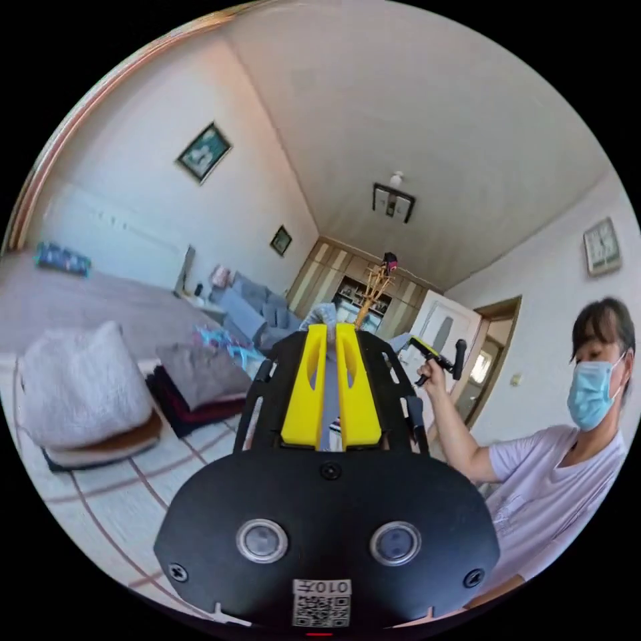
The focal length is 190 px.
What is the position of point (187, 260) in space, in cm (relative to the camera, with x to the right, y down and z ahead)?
(-177.4, -88.4, 198.5)

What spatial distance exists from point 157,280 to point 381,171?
10.624ft

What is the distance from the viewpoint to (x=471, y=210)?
5.602ft

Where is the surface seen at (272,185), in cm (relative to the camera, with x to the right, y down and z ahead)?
(-85.2, -241.5, 259.7)

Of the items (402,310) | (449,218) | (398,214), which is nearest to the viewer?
(449,218)

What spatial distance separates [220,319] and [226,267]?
0.89 metres

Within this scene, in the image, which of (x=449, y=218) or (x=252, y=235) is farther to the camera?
(x=252, y=235)

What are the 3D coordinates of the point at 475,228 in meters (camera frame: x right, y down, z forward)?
(2.212, -1.428, 1.933)

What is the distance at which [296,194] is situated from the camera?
321.7 cm

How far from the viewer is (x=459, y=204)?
1753 millimetres

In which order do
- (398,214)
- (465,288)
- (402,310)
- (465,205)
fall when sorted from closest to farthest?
(465,205) → (398,214) → (465,288) → (402,310)

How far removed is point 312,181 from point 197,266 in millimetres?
2499

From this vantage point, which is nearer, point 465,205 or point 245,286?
point 465,205

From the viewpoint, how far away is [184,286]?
212.2 cm

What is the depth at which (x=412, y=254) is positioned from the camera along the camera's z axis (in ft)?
11.88

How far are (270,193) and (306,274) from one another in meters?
2.49

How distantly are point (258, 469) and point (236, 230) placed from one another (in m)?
3.20

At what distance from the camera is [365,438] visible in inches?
2.37

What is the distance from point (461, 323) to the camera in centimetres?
249.5

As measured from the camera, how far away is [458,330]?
98.55 inches

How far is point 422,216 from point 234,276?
3.20 metres

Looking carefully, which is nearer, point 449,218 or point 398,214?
point 449,218

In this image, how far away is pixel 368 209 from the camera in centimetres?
296.1
